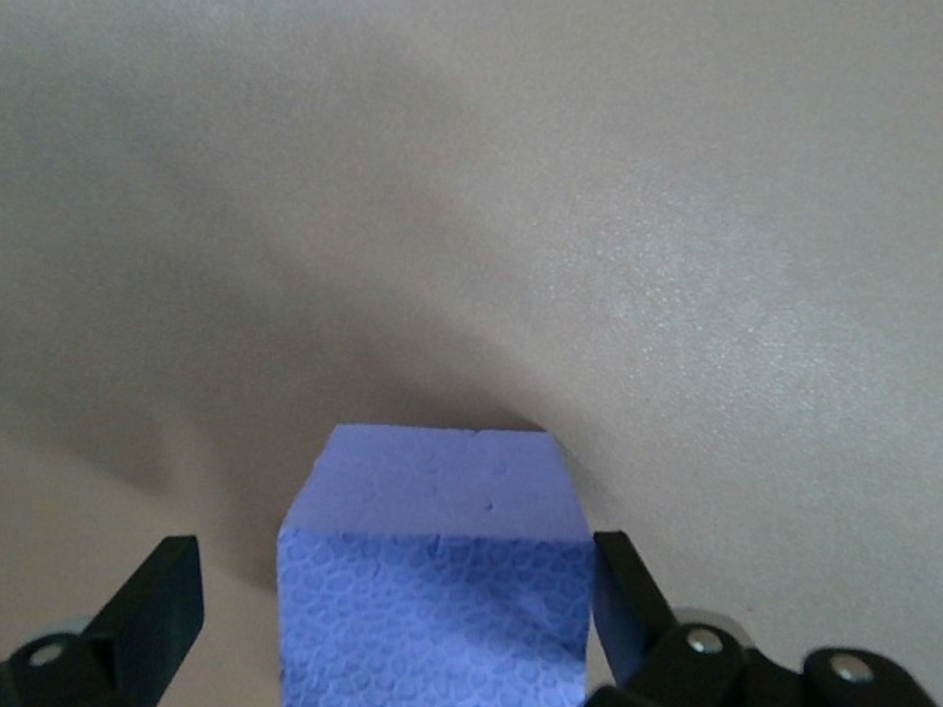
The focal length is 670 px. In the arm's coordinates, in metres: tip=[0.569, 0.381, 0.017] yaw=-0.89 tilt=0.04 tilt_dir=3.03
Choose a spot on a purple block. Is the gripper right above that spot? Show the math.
Purple block: at (437, 571)
Going straight down, the gripper lands at: (397, 541)
Offset right in the image ~ 0.011 m
Offset up in the image ~ 0.013 m (measured parallel to the ground, though from here the point appears below the landing spot)
Image right, in the arm's axes = (cos(yaw), sin(yaw)) = (cos(-0.89), sin(-0.89)) = (0.629, -0.777)
Image up, in the arm's axes = (-sin(yaw), cos(yaw)) = (0.777, 0.629)
Move = offset right * image right + offset up * image up = 0.011 * (0.629, -0.777) + 0.013 * (0.777, 0.629) = (0.017, 0.000) m
Goal = tip + move = (0.569, 0.381) + (0.017, 0.000) = (0.586, 0.381) m
Length of the move = sqrt(0.017**2 + 0.000**2) = 0.017 m
Lined up (within 0.02 m)? 0.017 < 0.02, so yes
